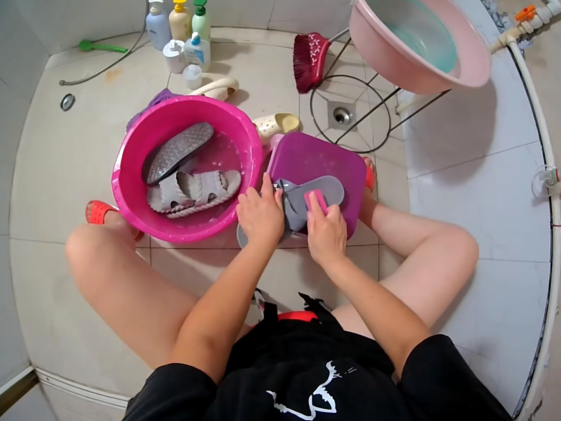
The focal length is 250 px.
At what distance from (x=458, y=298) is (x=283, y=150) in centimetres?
72.9

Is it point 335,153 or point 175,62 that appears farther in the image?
point 175,62

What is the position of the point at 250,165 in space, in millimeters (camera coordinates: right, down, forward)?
(-80, -118, 667)

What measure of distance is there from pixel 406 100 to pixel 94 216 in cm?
132.3

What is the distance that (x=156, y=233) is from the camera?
0.58m

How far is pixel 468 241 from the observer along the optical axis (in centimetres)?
43.5

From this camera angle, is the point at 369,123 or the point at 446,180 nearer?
the point at 446,180

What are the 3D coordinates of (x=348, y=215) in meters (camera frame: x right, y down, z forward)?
(0.161, 0.012, 0.588)

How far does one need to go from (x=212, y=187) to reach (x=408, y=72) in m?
0.58

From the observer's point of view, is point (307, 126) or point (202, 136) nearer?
point (202, 136)

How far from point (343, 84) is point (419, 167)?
473mm

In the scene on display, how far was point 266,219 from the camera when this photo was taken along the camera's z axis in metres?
0.49

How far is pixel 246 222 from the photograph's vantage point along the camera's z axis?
515 millimetres

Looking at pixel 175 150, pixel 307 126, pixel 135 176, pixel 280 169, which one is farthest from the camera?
pixel 307 126

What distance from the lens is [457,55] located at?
0.44 metres

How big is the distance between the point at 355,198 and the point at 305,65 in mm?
635

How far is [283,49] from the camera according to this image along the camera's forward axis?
909 millimetres

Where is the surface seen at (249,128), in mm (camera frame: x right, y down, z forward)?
(-85, -215, 642)

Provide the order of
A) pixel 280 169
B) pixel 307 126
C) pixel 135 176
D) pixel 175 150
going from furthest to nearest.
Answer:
pixel 307 126, pixel 175 150, pixel 135 176, pixel 280 169

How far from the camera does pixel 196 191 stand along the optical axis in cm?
69.7

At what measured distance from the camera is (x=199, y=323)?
33.1cm

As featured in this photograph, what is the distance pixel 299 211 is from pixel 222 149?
1.194ft

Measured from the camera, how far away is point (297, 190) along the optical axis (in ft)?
1.82
